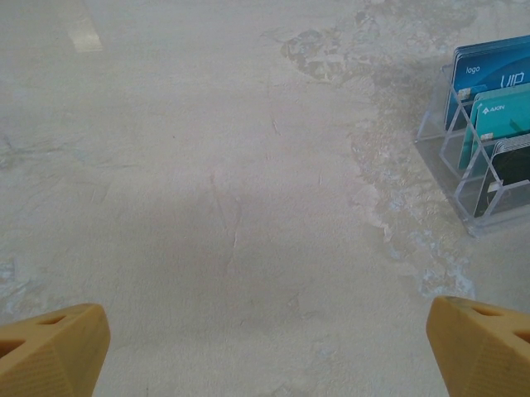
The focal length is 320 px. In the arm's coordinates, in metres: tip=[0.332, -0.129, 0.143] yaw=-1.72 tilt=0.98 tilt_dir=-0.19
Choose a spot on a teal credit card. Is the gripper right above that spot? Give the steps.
Teal credit card: at (499, 115)
Where the gripper would land: (250, 349)
Offset right in the picture ~ 0.176 m
Offset up in the picture ~ 0.153 m
Picture right, in the arm's axes = (cos(yaw), sin(yaw)) = (cos(-1.72), sin(-1.72)) = (-0.149, -0.989)
Picture up, in the arm's axes = (-sin(yaw), cos(yaw)) = (0.989, -0.149)
Move = offset right * picture right + offset up * picture up = 0.176 * (-0.149, -0.989) + 0.153 * (0.989, -0.149) = (0.125, -0.197) m
Target = tip + move = (0.332, -0.129) + (0.125, -0.197) = (0.457, -0.326) m
Length of the move = sqrt(0.125**2 + (-0.197)**2) = 0.233 m
Lined up (within 0.02 m)? 0.233 >= 0.02, so no
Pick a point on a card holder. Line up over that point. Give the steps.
Card holder: at (498, 210)
Where the gripper would land: (250, 349)
Offset right in the picture ~ 0.183 m
Offset up in the picture ~ 0.095 m
Picture right, in the arm's axes = (cos(yaw), sin(yaw)) = (cos(-1.72), sin(-1.72)) = (-0.149, -0.989)
Picture up, in the arm's axes = (-sin(yaw), cos(yaw)) = (0.989, -0.149)
Move = offset right * picture right + offset up * picture up = 0.183 * (-0.149, -0.989) + 0.095 * (0.989, -0.149) = (0.067, -0.195) m
Target = tip + move = (0.332, -0.129) + (0.067, -0.195) = (0.399, -0.324) m
Length of the move = sqrt(0.067**2 + (-0.195)**2) = 0.206 m
Lined up already (within 0.02 m)? 0.206 >= 0.02, so no
